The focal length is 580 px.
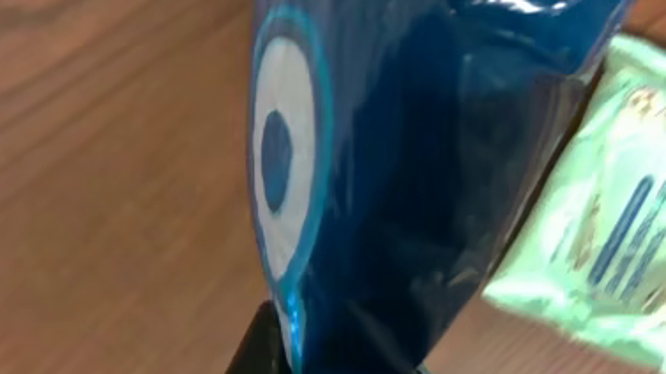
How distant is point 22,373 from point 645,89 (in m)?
0.33

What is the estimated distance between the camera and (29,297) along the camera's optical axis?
29.3 cm

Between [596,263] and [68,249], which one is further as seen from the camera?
[68,249]

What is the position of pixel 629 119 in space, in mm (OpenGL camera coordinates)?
(123, 29, -243)

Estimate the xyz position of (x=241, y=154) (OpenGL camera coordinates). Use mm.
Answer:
(-46, 16, -281)

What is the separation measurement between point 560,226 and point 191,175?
171mm

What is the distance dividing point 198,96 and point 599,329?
208mm

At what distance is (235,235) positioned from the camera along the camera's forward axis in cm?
28.2

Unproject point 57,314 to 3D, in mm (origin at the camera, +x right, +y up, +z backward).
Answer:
(-141, -65, -292)

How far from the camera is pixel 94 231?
289 millimetres

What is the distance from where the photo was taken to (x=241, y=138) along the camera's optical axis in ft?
0.92

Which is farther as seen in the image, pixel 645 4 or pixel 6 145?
pixel 6 145

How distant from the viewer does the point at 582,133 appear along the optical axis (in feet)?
0.81

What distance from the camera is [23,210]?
0.29 meters

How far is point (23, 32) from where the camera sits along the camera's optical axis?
289 millimetres

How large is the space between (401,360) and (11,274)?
28.7 cm

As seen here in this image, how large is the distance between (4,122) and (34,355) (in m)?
0.12

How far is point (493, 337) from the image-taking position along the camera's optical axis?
0.27 metres

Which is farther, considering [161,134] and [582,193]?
[161,134]

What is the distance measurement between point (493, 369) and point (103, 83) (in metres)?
0.23

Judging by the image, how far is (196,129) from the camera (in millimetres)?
283
